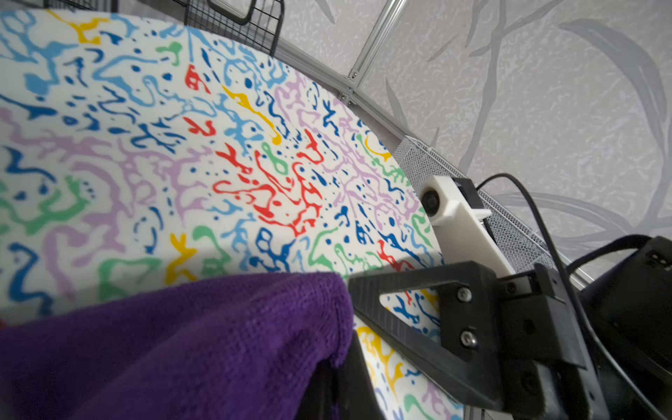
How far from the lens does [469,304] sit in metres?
0.126

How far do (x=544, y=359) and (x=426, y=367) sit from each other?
51 millimetres

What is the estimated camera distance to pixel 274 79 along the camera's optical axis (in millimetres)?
154

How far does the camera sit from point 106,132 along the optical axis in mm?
94

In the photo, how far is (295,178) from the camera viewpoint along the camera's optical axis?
0.135 m

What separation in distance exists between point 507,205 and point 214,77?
1.955 feet

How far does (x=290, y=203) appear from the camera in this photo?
0.407 ft

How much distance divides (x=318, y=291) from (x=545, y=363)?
0.110 metres

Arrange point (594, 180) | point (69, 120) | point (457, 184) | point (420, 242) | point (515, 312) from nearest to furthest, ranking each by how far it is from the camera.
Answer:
point (69, 120) → point (515, 312) → point (420, 242) → point (457, 184) → point (594, 180)

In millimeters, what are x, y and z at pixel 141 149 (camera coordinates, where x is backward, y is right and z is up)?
(-99, -81, 23)

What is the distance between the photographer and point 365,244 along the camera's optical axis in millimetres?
139

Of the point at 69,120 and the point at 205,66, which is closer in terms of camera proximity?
the point at 69,120

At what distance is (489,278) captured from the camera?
5.36 inches

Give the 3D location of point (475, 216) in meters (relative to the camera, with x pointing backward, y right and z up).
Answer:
(-0.172, 0.102, -0.005)

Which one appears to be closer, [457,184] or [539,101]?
[457,184]

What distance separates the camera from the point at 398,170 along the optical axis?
176 millimetres

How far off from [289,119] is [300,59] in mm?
425
